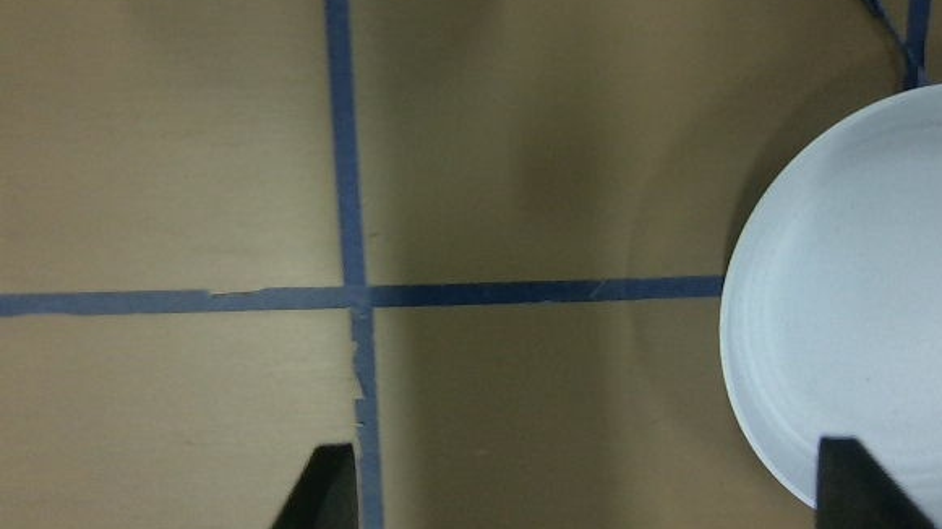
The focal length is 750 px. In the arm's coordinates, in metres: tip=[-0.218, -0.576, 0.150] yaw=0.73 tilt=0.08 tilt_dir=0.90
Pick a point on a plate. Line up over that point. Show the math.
Plate: pixel (881, 296)
Spot straight below the gripper: (523, 280)
Offset right in the picture: about 0.161 m
Offset up in the picture: about -0.012 m
Picture right, in the arm's axes = (cos(yaw), sin(yaw)) = (cos(0.73), sin(0.73)) = (0.745, 0.667)
Picture up, in the arm's axes = (-sin(yaw), cos(yaw)) = (-0.667, 0.745)
Move = offset right * picture right + offset up * picture up = 0.161 * (0.745, 0.667) + (-0.012) * (-0.667, 0.745) = (0.128, 0.098) m
Goal = tip + move = (-0.218, -0.576) + (0.128, 0.098) = (-0.090, -0.478) m
Length of the move = sqrt(0.128^2 + 0.098^2) = 0.161 m
Lined up to begin with (within 0.02 m)? 0.161 >= 0.02, so no
